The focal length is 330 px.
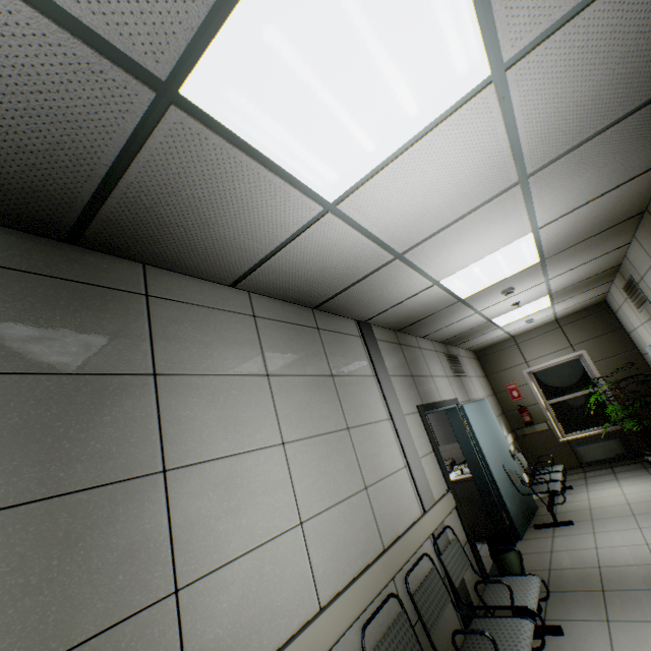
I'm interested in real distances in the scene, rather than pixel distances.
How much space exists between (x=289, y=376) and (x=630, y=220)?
13.1 feet

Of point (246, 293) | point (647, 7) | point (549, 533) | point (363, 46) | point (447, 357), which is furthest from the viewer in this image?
point (447, 357)

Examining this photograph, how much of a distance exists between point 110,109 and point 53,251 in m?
0.83

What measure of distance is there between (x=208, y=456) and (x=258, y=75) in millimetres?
1766

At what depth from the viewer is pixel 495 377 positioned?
27.7 ft

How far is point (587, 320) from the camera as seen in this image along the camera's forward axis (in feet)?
24.5

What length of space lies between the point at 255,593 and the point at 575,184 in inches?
136

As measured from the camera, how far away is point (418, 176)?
1.94 metres

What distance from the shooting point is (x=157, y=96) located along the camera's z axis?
1187 millimetres

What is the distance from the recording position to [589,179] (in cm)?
252

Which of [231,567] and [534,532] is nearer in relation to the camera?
[231,567]

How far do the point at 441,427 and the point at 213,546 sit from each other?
501cm

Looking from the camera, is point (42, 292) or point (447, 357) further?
point (447, 357)

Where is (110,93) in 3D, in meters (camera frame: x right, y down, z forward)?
(-0.74, -0.80, 1.13)

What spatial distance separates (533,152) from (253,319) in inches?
86.0

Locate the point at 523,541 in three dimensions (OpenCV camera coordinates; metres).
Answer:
(2.90, 3.17, 4.77)

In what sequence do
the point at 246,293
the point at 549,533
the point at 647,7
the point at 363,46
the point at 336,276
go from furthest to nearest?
the point at 549,533 > the point at 336,276 > the point at 246,293 > the point at 647,7 > the point at 363,46

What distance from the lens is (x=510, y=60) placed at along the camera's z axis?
145cm

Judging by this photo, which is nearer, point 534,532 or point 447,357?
point 534,532

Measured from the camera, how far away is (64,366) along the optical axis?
143cm

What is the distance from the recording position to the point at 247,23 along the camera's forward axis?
3.48ft

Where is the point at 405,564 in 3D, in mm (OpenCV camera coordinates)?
(628, 1876, 2561)

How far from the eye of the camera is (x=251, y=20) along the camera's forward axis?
1.06 meters
